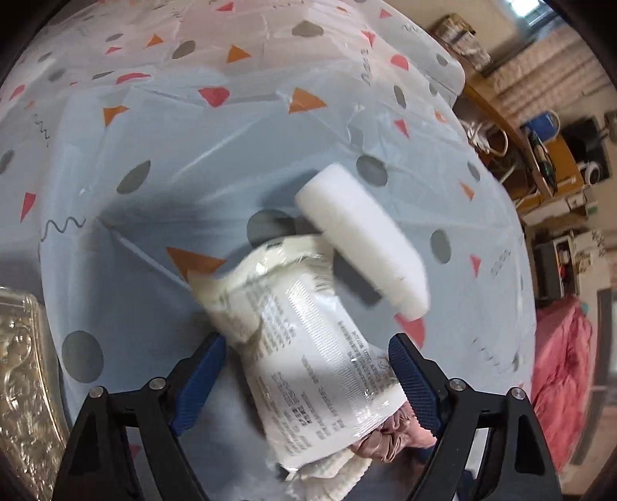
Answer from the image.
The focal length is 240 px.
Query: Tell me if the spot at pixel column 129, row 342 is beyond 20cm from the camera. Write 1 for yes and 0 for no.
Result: 0
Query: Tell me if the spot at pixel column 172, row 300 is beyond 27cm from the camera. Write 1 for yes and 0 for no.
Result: 0
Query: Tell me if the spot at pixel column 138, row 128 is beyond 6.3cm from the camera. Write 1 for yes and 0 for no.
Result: 1
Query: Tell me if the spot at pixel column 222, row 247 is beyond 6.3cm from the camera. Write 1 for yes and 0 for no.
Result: 1
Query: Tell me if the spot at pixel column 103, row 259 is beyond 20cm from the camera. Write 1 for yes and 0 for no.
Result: 0
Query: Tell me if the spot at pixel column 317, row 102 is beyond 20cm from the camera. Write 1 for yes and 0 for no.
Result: 0
